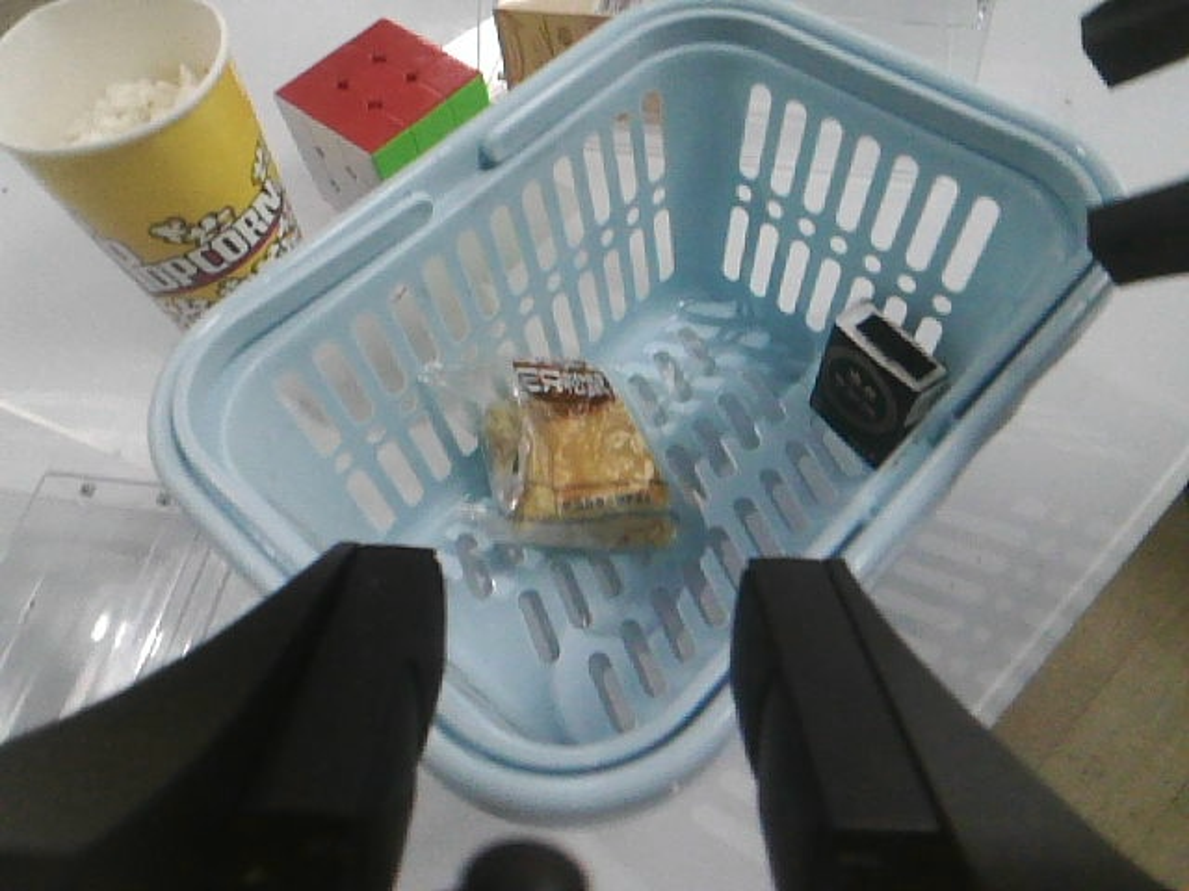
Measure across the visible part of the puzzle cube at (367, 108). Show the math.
Real span ≈ 11.0 cm
Edge pixels: (301, 156), (446, 53)
Span in pixels = sqrt((446 - 301)^2 + (156 - 53)^2) = 178 px
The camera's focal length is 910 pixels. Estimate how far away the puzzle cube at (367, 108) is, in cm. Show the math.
Depth = focal length * real span / span in pixels = 910 * 11.0 / 178 = 56.2 cm
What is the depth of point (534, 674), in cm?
42.8
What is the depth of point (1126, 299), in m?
0.525
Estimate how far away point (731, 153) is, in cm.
45.3
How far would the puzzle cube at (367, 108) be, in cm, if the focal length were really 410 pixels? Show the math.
Depth = focal length * real span / span in pixels = 410 * 11.0 / 178 = 25.3 cm
